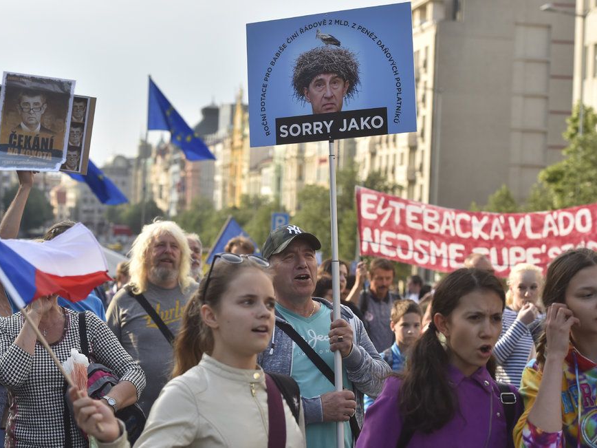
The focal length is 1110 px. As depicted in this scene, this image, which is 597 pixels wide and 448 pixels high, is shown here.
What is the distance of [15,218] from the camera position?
6034mm

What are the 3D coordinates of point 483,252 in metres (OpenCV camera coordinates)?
(2.49, 0.39, 14.94)

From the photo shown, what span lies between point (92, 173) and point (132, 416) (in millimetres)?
6158

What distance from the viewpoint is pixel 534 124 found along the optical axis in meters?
68.9

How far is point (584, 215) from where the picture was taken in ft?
47.0

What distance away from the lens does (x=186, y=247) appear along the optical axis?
7.57 metres

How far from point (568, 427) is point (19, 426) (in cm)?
268

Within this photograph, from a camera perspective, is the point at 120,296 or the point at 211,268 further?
the point at 120,296

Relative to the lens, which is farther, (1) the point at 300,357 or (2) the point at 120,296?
(2) the point at 120,296

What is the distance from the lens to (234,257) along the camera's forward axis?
4.15 meters

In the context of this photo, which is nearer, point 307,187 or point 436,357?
point 436,357

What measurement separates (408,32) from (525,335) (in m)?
2.42

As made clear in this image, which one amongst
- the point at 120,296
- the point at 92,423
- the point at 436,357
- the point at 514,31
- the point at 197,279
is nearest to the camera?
the point at 92,423

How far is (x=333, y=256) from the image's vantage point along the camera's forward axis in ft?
17.8

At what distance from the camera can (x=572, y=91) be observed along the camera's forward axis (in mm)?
69651

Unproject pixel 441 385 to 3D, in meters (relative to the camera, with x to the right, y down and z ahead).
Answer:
(0.54, 0.61, 4.20)

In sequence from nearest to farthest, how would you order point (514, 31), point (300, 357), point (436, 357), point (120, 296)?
point (436, 357), point (300, 357), point (120, 296), point (514, 31)

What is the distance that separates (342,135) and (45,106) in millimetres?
1781

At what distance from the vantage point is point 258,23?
5827mm

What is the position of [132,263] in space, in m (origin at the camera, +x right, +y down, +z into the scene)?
(-1.11, 0.26, 7.42)

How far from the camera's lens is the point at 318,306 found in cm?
551

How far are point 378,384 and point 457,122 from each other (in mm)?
64928

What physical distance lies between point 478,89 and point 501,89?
1.49 meters
